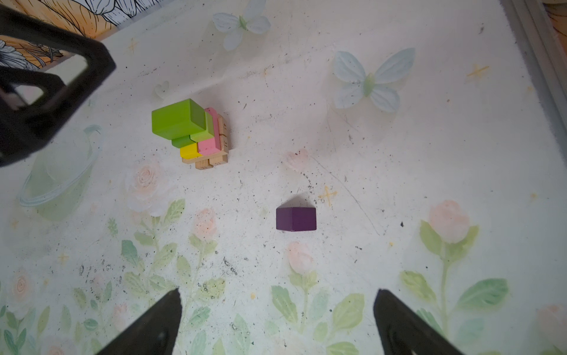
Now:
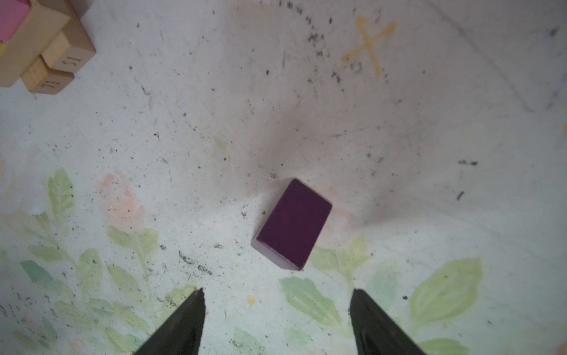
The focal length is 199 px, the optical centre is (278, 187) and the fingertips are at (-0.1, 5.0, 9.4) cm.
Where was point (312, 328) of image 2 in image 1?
[281, 322]
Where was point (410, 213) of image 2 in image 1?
[336, 264]
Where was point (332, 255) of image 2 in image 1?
[300, 277]
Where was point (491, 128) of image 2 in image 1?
[366, 236]
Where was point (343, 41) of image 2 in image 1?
[319, 191]
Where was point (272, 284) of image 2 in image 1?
[267, 288]
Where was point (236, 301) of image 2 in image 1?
[244, 295]
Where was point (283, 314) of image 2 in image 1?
[267, 309]
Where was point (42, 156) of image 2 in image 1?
[177, 191]
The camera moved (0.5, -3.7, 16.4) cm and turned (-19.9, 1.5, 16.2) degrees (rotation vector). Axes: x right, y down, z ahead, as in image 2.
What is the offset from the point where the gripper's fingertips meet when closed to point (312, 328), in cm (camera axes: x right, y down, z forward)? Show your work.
In image 1: (281, 322)
Lens distortion: small
With the camera's turn undone = (281, 322) rotated by (19.9, -1.5, -16.2) degrees = (299, 234)
Disparity in y = 234 - 328 = -94 px
Pixels from centre = 234 - 187 = 47 px
Depth = (focal length * move down - pixels from centre * move ahead) / disparity = (199 * (-3.7) - 47 * 16.4) / (-94) = (-736.3 - 770.8) / (-94) = -1507.1 / (-94) = 16.0 cm
Right of the camera ≈ 2.8 cm
Down from the camera ≈ 10.5 cm
From the fingertips = (right, down, depth) - fingertips = (2.8, 10.5, 16.0) - (-0.1, 5.0, 9.4) = (2.9, 5.5, 6.6) cm
If I closed now, would that point be between the fingertips? no
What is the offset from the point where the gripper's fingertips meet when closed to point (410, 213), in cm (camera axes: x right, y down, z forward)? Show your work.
In image 1: (336, 264)
Lens distortion: small
With the camera's turn undone = (336, 264) rotated by (19.9, -1.5, -16.2) degrees = (336, 175)
Disparity in x = 336 - 410 = -74 px
Pixels from centre = 336 - 278 = 58 px
Depth = (focal length * move right - pixels from centre * move ahead) / disparity = (199 * 0.5 - 58 * 16.4) / (-74) = (99.5 - 951.2) / (-74) = -851.7 / (-74) = 11.5 cm
Right of the camera = (x - centre x) * depth / focal length = (410 - 278) * 11.5 / 199 = 7.6 cm
Down from the camera = (y - centre y) * depth / focal length = (213 - 187) * 11.5 / 199 = 1.5 cm
From the fingertips = (right, down, depth) - fingertips = (7.6, 1.5, 11.5) - (-0.1, 5.0, 9.4) = (7.7, -3.5, 2.1) cm
If I closed now, would that point be between the fingertips? no
